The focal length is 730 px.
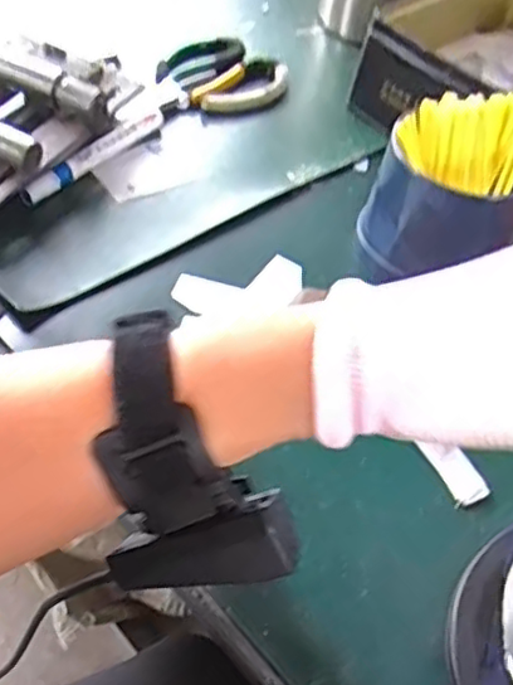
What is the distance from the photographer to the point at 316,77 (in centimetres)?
81.5

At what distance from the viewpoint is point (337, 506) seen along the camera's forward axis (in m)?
0.419

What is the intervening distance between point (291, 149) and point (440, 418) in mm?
610

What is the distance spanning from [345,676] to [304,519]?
0.091 meters

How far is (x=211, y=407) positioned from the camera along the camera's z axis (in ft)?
0.788

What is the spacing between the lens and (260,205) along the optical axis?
1.998ft

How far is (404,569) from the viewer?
0.399 m

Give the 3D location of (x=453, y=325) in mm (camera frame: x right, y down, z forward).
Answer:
(56, -2, 234)

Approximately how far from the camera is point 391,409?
0.776 ft

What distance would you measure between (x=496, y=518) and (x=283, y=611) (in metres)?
0.137

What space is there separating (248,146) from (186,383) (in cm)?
46.2

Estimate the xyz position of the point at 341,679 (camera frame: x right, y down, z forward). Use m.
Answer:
(0.044, 0.165, 0.345)

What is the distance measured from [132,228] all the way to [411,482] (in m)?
0.281

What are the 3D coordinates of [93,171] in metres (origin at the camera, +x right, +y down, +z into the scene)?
(-0.132, -0.130, 0.612)

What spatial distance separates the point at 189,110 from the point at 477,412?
0.520 meters

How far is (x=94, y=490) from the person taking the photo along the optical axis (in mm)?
243

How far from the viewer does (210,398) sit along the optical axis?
239mm

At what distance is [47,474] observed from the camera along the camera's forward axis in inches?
9.25
